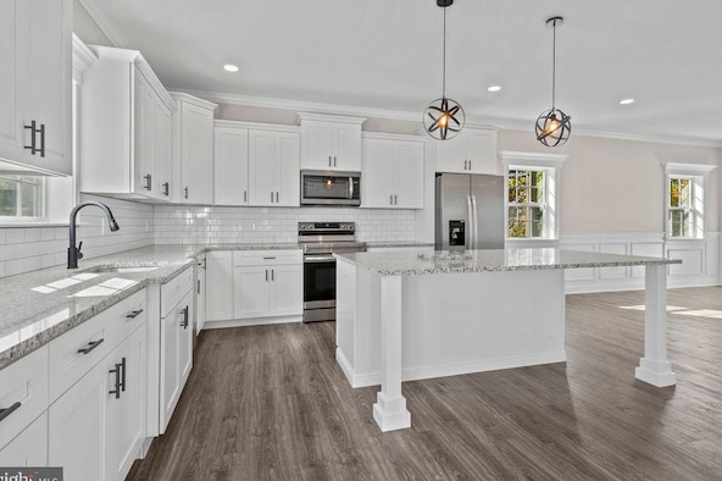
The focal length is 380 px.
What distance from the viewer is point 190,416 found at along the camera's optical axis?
2319 mm

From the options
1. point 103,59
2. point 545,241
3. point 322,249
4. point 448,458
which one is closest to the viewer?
point 448,458

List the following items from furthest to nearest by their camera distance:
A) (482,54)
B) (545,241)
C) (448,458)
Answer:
(545,241)
(482,54)
(448,458)

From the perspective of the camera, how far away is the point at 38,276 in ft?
6.15

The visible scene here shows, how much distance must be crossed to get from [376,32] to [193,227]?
3.09 meters

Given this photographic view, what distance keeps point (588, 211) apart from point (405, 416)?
18.7 feet

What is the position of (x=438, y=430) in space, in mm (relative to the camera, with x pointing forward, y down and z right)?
(2163, 1083, 444)

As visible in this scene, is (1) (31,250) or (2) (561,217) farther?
(2) (561,217)

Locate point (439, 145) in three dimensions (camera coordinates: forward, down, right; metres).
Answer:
(5.11, -1.29, 1.08)

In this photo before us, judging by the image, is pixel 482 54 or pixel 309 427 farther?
pixel 482 54

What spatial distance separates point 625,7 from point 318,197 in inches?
134

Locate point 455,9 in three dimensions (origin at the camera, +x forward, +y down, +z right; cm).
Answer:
(278, -173, 71)

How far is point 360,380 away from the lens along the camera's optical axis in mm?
2715

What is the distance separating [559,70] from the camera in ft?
12.6

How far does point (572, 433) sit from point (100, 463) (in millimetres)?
2243

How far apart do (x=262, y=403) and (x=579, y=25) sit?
3.72m

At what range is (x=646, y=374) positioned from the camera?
9.10 ft

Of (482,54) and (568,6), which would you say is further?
(482,54)

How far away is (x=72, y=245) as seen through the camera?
7.09ft

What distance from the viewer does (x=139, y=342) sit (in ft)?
5.90

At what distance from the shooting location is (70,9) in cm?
175

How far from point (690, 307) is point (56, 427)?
6849mm

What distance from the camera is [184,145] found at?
4.05 meters
